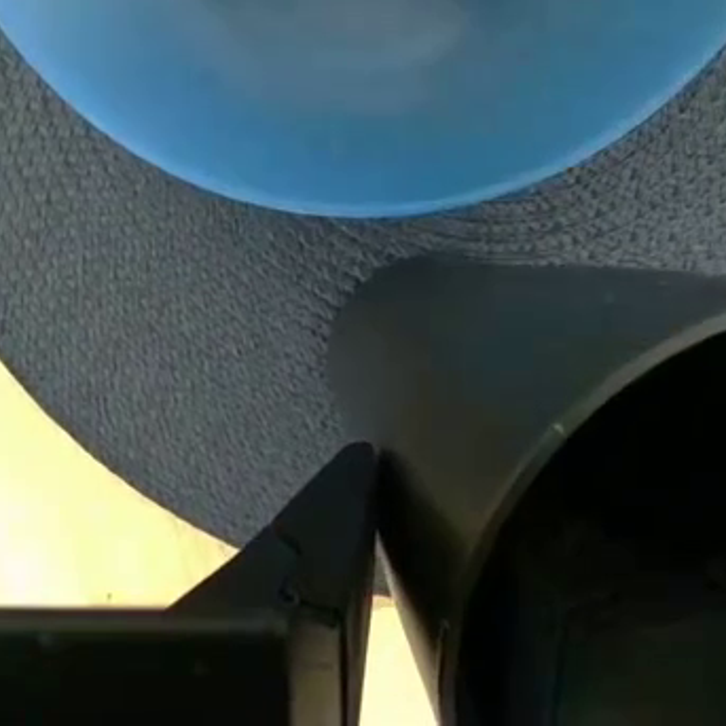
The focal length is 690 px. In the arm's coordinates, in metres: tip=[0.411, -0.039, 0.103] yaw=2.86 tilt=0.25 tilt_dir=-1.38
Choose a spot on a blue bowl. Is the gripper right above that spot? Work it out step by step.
Blue bowl: pixel (352, 89)
Spot straight below the gripper: (401, 463)
Gap right in the image: about -0.015 m
Gap up in the image: about 0.074 m
Image right, in the arm's axes = (cos(yaw), sin(yaw)) = (cos(2.86), sin(2.86)) = (-0.961, 0.278)
Image up, in the arm's axes = (-sin(yaw), cos(yaw)) = (-0.278, -0.961)
Move = gap right * image right + gap up * image up = -0.015 * (-0.961, 0.278) + 0.074 * (-0.278, -0.961) = (-0.006, -0.075) m
New position = tip + move = (0.411, -0.039) + (-0.006, -0.075) = (0.405, -0.114) m
Distance to move = sqrt((-0.006)^2 + (-0.075)^2) = 0.075 m
Lined up (within 0.02 m)? 0.075 >= 0.02, so no
